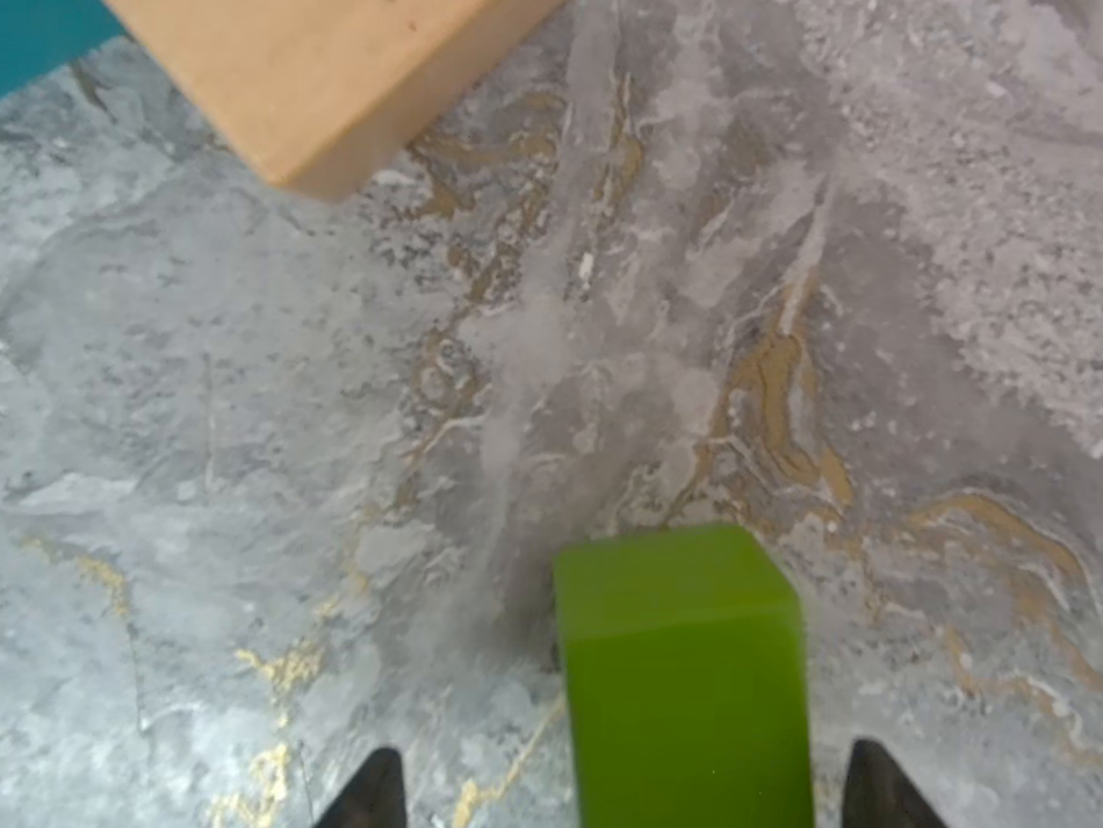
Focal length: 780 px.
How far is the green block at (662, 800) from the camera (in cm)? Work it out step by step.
True size ≈ 2.6 cm
Opposite edges: (579, 809), (810, 785)
Size in the image = √((810 − 579)² + (809 − 785)²) = 232 px
Depth = focal length × true size / size in the image = 780 × 2.6 / 232 = 8.7 cm
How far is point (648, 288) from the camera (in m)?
0.12
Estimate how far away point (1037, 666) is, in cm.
13.3
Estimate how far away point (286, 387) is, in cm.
11.1
